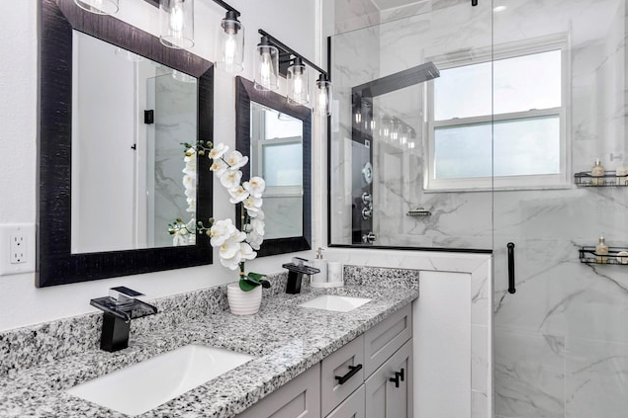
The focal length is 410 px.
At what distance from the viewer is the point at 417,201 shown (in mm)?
2147

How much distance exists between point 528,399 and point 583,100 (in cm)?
168

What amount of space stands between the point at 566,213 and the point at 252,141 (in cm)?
169

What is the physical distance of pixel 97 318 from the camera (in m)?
1.11

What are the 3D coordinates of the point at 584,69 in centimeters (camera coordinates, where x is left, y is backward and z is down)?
(-145, -219, -75)

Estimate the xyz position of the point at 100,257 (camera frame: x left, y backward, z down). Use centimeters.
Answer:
(60, -115, 14)

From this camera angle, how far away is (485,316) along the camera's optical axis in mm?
1846

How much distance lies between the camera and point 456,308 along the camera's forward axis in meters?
1.93

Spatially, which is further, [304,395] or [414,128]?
[414,128]

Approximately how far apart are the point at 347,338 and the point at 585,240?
5.18 feet

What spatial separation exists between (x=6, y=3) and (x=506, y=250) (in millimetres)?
2377

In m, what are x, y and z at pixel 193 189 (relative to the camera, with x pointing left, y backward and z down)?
(0.44, -1.47, -0.07)

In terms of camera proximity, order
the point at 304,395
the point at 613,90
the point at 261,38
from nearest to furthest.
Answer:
the point at 304,395
the point at 261,38
the point at 613,90

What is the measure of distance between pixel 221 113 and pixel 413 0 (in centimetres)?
184

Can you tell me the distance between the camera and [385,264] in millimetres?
2116

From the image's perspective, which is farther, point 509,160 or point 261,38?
point 509,160

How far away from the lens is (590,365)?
2.15 m

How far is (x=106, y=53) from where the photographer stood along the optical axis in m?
1.18

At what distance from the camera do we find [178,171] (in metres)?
1.42

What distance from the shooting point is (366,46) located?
2.40 meters

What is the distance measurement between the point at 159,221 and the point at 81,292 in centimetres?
33

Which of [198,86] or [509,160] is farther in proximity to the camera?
[509,160]

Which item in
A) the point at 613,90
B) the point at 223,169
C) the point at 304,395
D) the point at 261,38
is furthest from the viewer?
the point at 613,90
